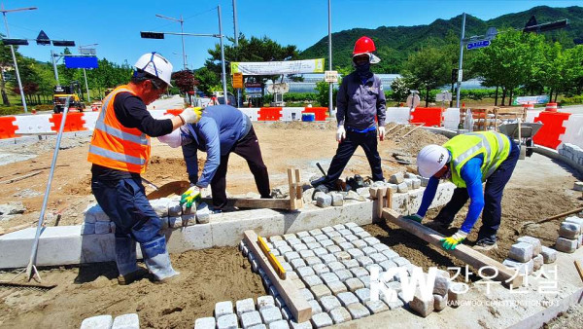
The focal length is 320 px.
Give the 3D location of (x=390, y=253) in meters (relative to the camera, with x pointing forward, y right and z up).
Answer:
(3.12, 0.96, -0.86)

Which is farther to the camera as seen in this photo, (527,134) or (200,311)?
(527,134)

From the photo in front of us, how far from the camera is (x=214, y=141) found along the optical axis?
318 cm

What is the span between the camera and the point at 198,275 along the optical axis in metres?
2.93

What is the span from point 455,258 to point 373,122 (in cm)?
203

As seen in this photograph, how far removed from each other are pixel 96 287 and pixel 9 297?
0.67m

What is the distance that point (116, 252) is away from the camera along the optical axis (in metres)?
2.87

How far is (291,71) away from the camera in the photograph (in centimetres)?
2308

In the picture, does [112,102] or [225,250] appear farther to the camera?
[225,250]

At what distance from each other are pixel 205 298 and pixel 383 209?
90.4 inches

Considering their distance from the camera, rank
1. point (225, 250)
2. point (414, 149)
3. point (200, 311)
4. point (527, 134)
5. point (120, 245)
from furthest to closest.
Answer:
point (414, 149)
point (527, 134)
point (225, 250)
point (120, 245)
point (200, 311)

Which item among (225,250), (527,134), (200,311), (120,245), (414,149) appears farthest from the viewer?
(414,149)

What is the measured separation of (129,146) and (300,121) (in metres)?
13.7

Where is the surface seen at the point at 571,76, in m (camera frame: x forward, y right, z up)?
(31.66, 27.59, 8.65)

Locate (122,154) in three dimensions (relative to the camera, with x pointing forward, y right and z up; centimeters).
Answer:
(263, -138, 8)

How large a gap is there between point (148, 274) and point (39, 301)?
2.69 feet

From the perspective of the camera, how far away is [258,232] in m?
3.56

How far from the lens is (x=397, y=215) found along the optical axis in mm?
3680

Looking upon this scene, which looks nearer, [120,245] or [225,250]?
[120,245]

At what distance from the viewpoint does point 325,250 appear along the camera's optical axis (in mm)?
3213

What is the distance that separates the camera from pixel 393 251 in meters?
3.15

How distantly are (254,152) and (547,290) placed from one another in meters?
3.00

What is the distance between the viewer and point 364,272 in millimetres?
2812
